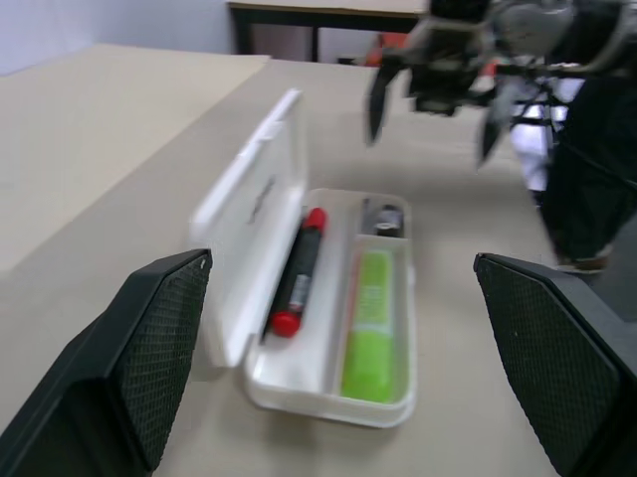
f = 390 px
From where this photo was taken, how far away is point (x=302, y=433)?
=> about 8.0 in
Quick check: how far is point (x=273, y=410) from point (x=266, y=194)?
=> about 5.0 in
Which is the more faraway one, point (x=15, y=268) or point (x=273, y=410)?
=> point (x=15, y=268)
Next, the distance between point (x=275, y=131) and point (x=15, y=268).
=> about 9.4 in
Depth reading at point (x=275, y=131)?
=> about 9.8 in
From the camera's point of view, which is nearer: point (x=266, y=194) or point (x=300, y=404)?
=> point (x=300, y=404)
